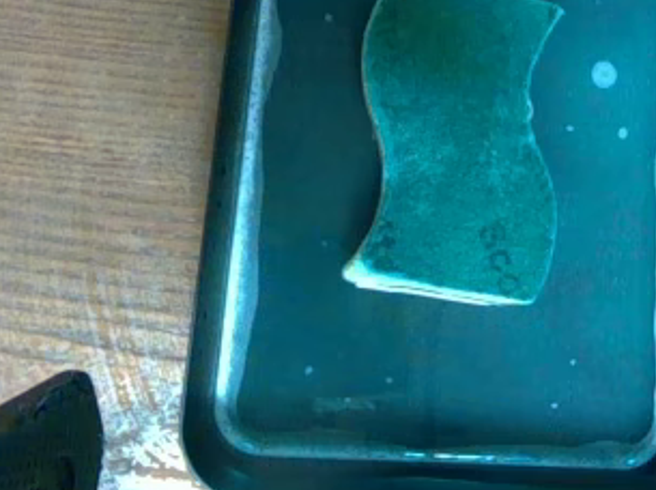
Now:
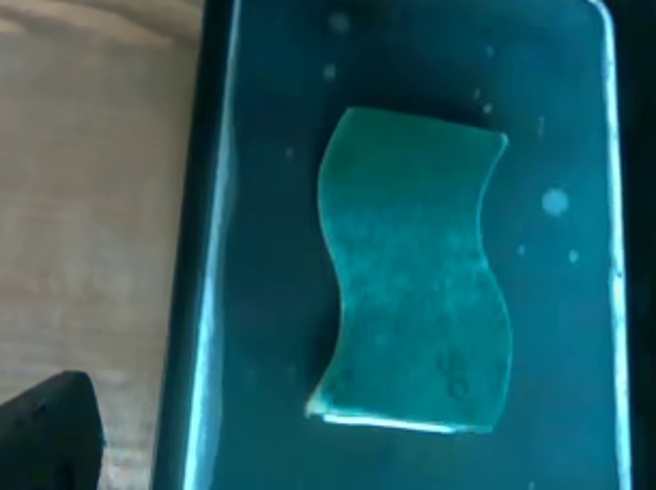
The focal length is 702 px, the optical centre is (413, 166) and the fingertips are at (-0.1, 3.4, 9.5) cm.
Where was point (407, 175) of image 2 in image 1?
[455, 40]
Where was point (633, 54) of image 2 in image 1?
out of view
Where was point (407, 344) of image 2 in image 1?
[450, 215]
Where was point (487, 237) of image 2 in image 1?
[535, 110]
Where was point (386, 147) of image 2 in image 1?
[434, 11]
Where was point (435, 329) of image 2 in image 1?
[479, 201]
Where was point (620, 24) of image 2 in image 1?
out of view
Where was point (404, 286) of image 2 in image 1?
[449, 156]
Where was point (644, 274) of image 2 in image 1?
out of view
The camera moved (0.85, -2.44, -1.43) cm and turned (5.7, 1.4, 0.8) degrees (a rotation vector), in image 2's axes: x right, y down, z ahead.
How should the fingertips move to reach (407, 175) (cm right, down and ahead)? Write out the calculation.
Match in image 1: (455, 40)
Lens distortion: small
With the camera's turn undone = (455, 40) rotated by (-5.7, -1.4, -0.8) degrees = (436, 111)
Parallax in y = 111 - 175 = -64 px
Pixels from centre = 111 - 166 = -55 px
Depth = (focal length * move down - pixels from centre * move ahead) / parallax = (702 * (-2.44) - (-55) * (-1.43)) / (-64) = (-1712.88 - 78.65) / (-64) = -1791.53 / (-64) = 28.0 cm
Right of the camera = (x - centre x) * depth / focal length = (407 - 413) * 28.0 / 702 = -0.2 cm
Down from the camera = (y - centre y) * depth / focal length = (175 - 166) * 28.0 / 702 = 0.4 cm
From the fingertips = (right, down, depth) - fingertips = (-0.2, 0.4, 28.0) - (-0.1, 3.4, 9.5) = (-0.1, -3.0, 18.5) cm
Would the fingertips close on that exact spot? no
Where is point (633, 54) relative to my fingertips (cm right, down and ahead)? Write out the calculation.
Match in image 1: out of view, so can't triangulate
Depth by eye ≈ 31.6 cm
Right of the camera = (x - centre x) * depth / focal length = (633 - 413) * 31.6 / 702 = 9.9 cm
Down from the camera = (y - centre y) * depth / focal length = (54 - 166) * 31.6 / 702 = -5.0 cm
From the fingertips = (right, down, depth) - fingertips = (9.9, -5.0, 31.6) - (-0.1, 3.4, 9.5) = (10.0, -8.4, 22.1) cm
Would the fingertips close on that exact spot? no
